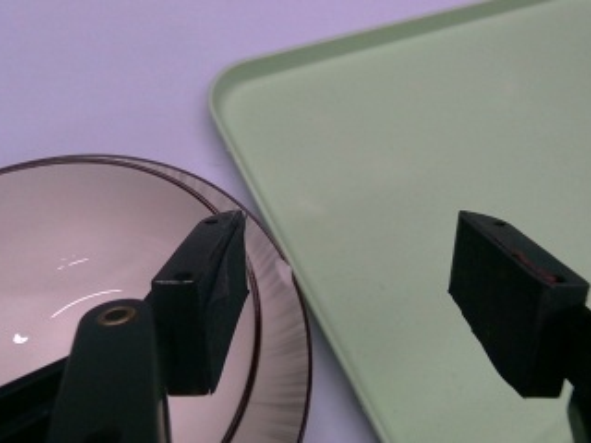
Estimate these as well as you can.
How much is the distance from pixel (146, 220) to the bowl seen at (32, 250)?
The segment joining pixel (146, 220) and the bowl seen at (32, 250) has a length of 2.4 inches.
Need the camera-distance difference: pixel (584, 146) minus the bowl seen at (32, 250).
Pixel (584, 146) is more remote from the camera than the bowl seen at (32, 250) by 4.1 inches.
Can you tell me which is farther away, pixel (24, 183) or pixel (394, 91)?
Ranking pixel (24, 183) and pixel (394, 91) by depth, the farther comes out as pixel (394, 91).
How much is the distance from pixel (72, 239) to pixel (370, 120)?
Taking depth into account, pixel (72, 239) and pixel (370, 120) are 8.9 inches apart.
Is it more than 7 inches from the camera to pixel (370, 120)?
Yes.
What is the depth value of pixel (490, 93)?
The camera is separated from pixel (490, 93) by 13.4 inches.
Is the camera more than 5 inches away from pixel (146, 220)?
Yes.
